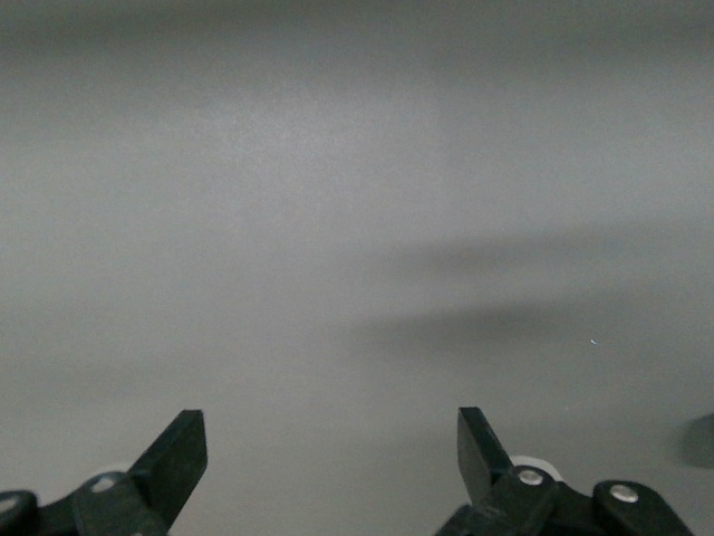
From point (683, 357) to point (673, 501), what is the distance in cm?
16.8

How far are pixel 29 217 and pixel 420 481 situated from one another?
50.5cm

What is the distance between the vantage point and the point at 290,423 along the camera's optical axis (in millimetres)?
477

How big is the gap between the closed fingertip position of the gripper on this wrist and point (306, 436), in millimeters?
340

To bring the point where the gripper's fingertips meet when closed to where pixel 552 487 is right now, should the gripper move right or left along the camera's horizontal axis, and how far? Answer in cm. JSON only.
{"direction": "right", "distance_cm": 5.6}

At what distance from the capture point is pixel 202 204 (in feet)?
1.421

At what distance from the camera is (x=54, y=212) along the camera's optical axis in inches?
17.41

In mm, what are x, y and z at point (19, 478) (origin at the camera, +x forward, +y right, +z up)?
(510, -405, -244)

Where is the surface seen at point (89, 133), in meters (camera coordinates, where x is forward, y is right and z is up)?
(0.424, -0.268, 0.138)

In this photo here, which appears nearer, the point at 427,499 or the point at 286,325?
the point at 286,325

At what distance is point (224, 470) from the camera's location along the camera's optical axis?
493 mm

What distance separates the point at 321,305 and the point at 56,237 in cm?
28.7

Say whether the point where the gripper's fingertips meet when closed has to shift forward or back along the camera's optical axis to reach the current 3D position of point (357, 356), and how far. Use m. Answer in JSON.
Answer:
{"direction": "forward", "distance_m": 0.293}

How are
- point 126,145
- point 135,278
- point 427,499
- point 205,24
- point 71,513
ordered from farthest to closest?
1. point 427,499
2. point 135,278
3. point 126,145
4. point 205,24
5. point 71,513

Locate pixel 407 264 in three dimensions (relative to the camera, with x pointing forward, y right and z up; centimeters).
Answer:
(43.5, 4.7, 0.9)

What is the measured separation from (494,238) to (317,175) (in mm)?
184

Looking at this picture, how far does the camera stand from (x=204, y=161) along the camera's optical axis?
1.392 feet

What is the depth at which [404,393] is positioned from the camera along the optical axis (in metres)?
0.463

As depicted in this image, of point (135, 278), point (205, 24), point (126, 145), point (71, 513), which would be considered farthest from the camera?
point (135, 278)

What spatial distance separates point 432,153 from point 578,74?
149 mm

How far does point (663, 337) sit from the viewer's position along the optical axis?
43.7cm

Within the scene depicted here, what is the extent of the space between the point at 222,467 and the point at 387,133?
40.8 centimetres

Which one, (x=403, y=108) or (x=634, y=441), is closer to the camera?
(x=403, y=108)

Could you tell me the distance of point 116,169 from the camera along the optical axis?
430 mm

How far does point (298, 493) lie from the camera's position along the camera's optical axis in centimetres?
49.4

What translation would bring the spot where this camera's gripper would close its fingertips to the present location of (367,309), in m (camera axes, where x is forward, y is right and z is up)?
(0.282, 0.018, 0.024)
